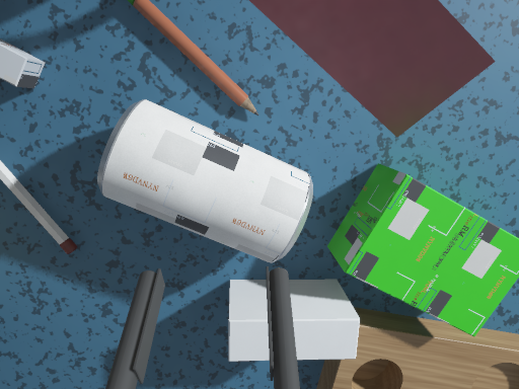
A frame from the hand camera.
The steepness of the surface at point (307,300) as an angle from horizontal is 90 degrees.
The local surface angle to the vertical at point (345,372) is 90 degrees.
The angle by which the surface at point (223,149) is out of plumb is 35 degrees.
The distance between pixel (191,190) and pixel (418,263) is 15.9 centimetres.
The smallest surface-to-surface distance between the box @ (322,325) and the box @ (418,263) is 2.1 centimetres.
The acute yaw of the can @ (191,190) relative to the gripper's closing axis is 26 degrees.
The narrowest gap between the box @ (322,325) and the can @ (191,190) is 3.2 centimetres.
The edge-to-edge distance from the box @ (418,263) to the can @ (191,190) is 4.5 centimetres.
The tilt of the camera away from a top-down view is 14 degrees.
